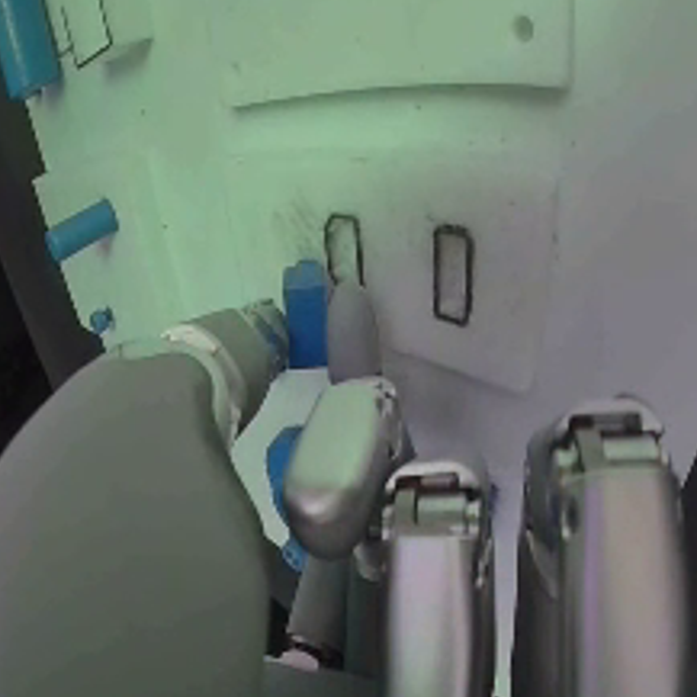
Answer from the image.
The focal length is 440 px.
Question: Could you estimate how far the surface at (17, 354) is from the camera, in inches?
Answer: 38.0 inches

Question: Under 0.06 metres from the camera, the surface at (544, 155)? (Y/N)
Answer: N

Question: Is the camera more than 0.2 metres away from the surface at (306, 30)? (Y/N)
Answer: N

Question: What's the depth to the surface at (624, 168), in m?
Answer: 0.093 metres

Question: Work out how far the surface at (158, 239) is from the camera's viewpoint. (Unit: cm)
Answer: 21.1 centimetres

